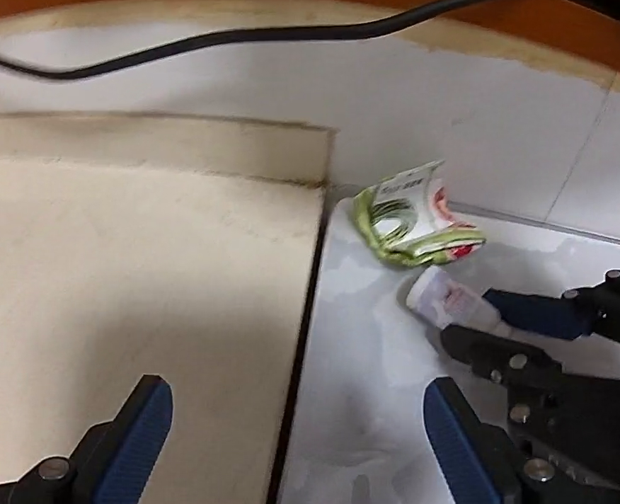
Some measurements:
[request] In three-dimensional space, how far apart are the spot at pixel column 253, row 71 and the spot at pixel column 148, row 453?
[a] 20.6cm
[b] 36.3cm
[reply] [a] 20.6cm
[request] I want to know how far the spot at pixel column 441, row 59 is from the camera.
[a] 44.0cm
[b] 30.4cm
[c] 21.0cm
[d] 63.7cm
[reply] [c] 21.0cm
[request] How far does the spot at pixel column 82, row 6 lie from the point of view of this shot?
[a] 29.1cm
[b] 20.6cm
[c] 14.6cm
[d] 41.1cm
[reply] [b] 20.6cm
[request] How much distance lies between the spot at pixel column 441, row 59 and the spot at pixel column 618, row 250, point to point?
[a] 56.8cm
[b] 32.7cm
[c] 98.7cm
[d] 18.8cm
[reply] [d] 18.8cm
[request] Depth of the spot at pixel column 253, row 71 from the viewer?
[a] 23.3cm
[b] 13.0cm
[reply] [a] 23.3cm
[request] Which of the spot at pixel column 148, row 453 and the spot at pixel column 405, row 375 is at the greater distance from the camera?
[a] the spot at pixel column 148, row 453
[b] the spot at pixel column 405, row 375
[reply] [b] the spot at pixel column 405, row 375
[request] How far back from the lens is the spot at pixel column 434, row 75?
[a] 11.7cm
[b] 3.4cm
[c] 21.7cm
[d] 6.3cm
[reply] [c] 21.7cm
